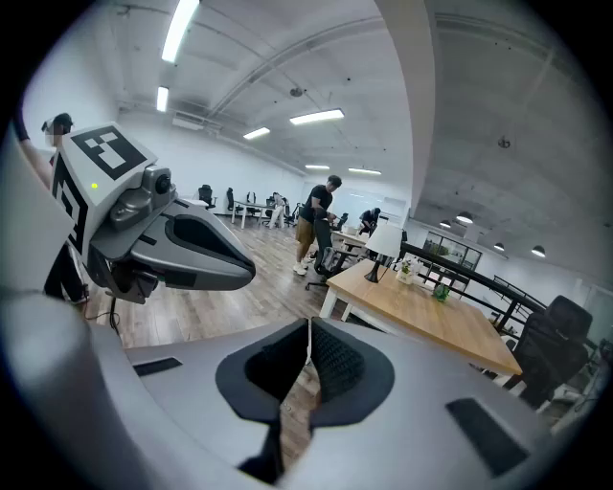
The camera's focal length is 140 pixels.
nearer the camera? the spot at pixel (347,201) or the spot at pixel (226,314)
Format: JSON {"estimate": "spot at pixel (226,314)"}
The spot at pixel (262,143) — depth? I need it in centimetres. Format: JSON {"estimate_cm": 511}
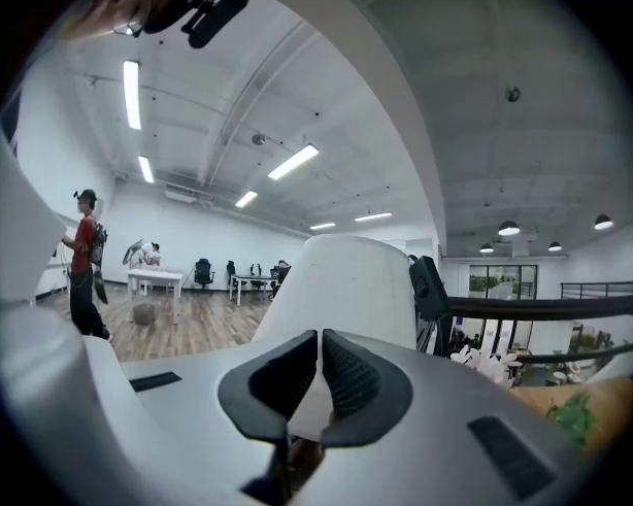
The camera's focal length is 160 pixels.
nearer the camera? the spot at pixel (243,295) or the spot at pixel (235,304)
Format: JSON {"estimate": "spot at pixel (235,304)"}
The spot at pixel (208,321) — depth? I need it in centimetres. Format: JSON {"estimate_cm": 252}
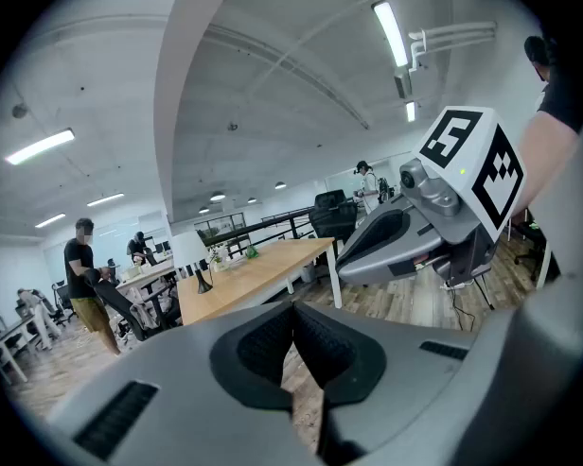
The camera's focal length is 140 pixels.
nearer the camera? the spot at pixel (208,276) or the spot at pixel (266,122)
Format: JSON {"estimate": "spot at pixel (208,276)"}
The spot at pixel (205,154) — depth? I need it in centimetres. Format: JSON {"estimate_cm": 410}
